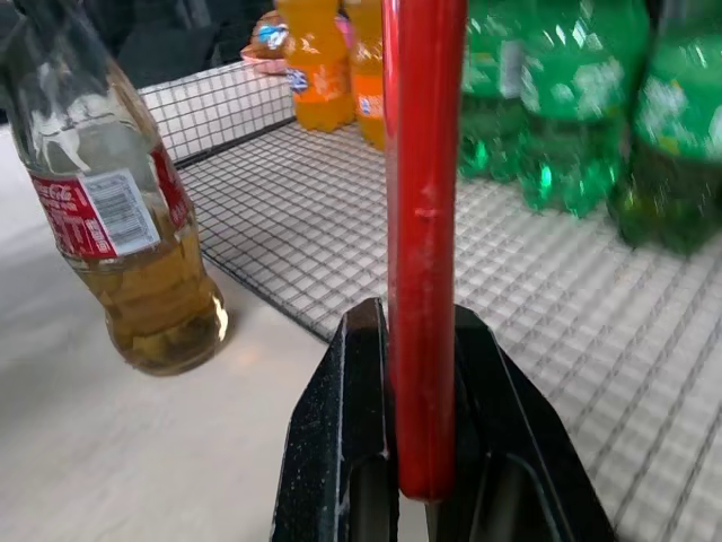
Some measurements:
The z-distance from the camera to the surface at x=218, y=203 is 14 inches.
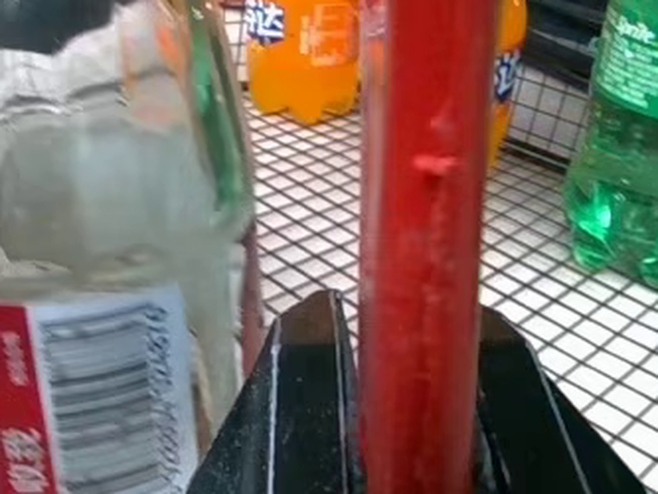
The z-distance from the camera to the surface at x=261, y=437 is 3 inches.
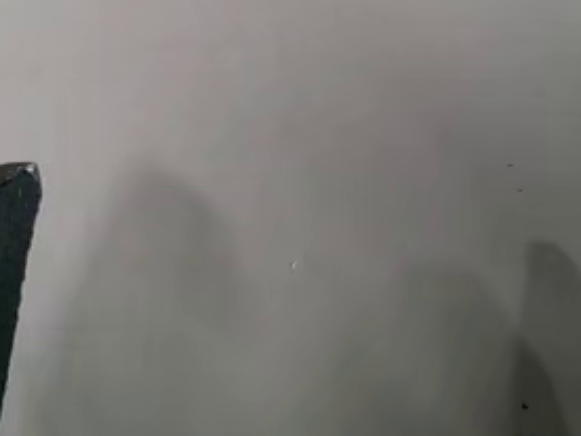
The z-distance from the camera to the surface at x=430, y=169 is 5 inches.
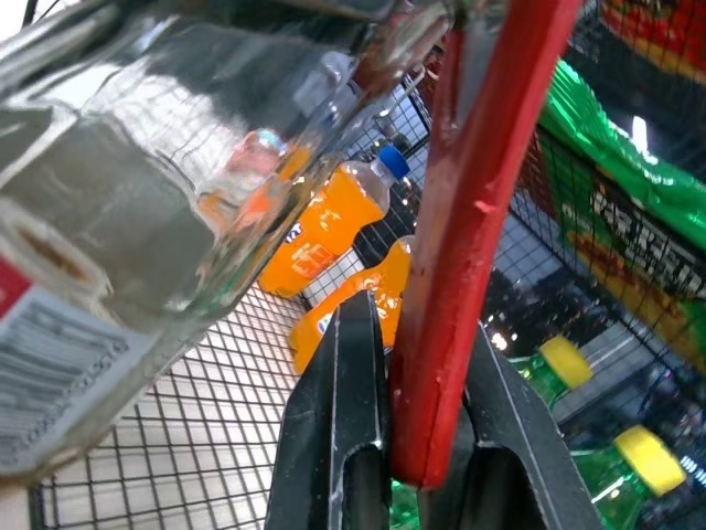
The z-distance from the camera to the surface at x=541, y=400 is 3 inches.
